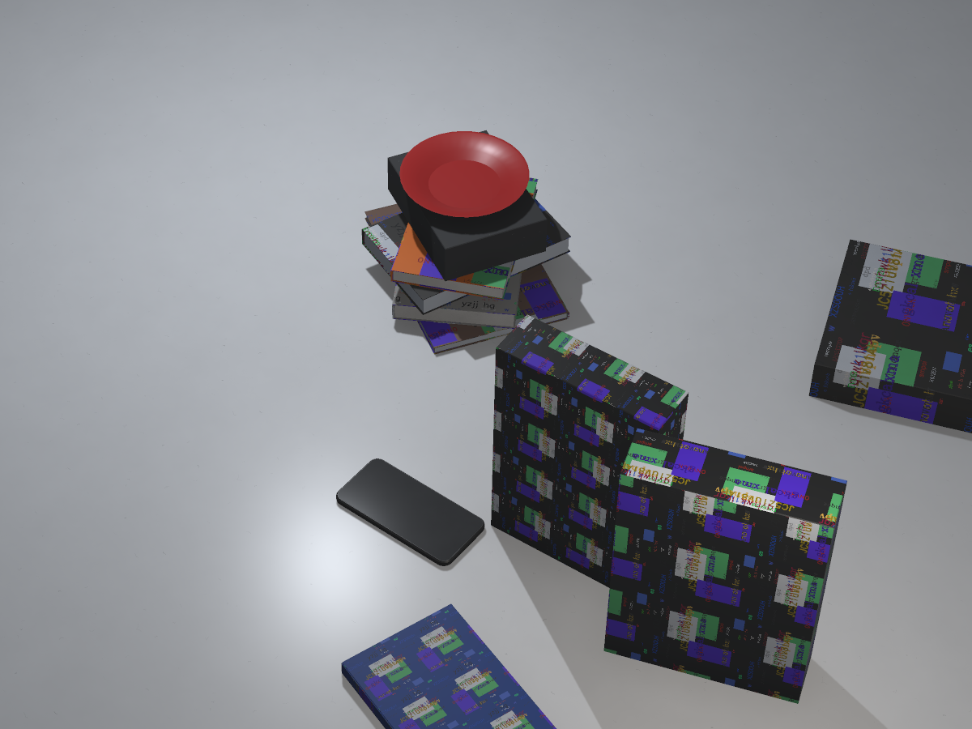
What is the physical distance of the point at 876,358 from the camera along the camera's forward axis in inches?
93.72

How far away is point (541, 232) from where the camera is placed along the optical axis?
2.43 meters

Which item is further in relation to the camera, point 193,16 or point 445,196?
point 193,16

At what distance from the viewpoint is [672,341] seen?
8.088 ft

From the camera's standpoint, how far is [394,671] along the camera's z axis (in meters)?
2.13

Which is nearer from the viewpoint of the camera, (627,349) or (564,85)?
(627,349)

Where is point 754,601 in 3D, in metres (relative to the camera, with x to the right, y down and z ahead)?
(0.248, 0.219, 2.042)

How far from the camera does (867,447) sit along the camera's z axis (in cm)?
236.0

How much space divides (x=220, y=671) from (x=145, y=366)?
0.42 meters

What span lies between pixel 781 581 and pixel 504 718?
11.77 inches

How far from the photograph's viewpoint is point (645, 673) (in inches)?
84.75

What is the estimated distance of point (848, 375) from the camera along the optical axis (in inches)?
93.32

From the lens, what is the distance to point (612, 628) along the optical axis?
7.017ft

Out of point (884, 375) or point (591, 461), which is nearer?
point (591, 461)

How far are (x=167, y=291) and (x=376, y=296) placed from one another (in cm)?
23.7

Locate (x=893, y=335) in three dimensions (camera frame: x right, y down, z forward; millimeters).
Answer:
(443, -31, 2404)

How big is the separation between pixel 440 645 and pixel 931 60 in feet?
3.68

